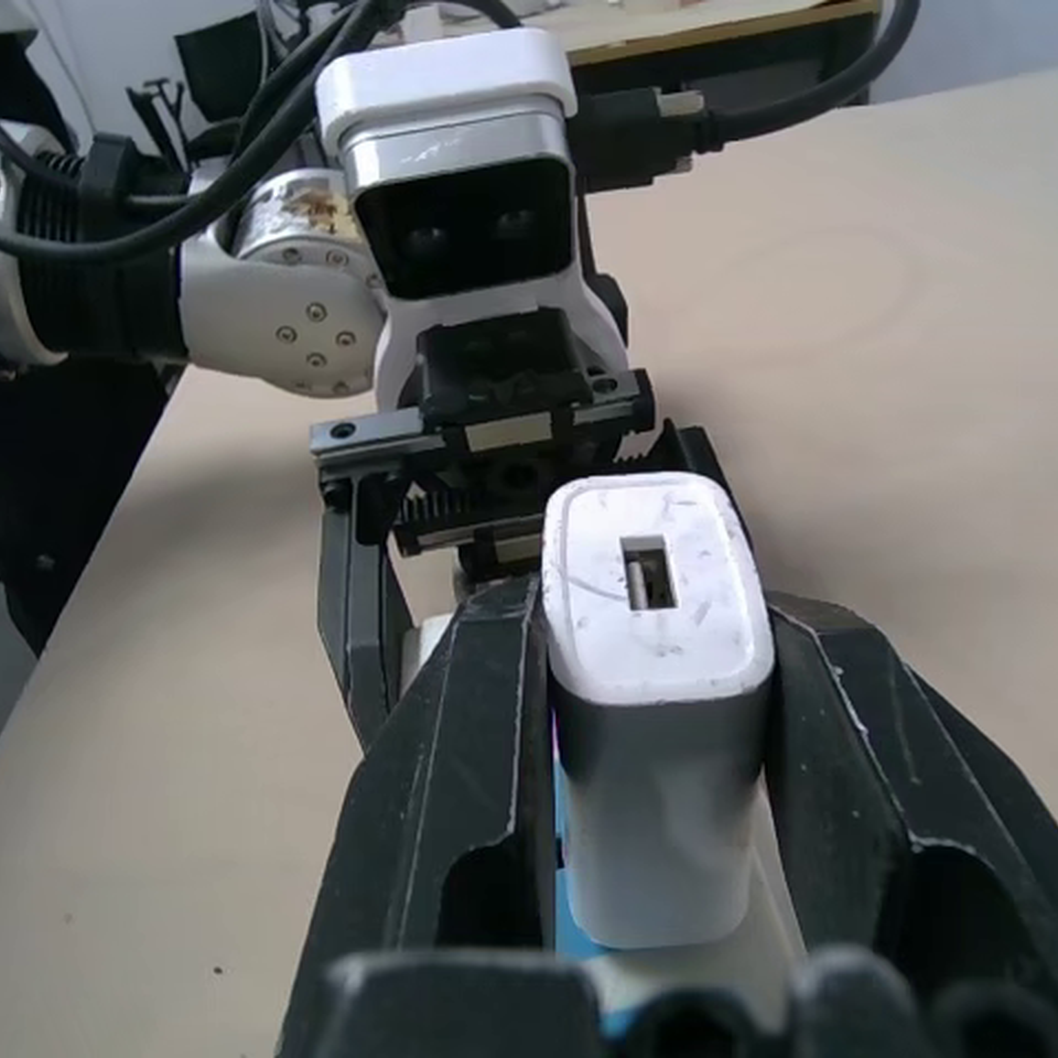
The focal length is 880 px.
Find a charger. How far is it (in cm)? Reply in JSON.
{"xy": [657, 660], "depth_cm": 8.4}
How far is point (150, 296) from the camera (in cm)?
24.9
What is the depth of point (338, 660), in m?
0.16
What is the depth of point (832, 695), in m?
0.07
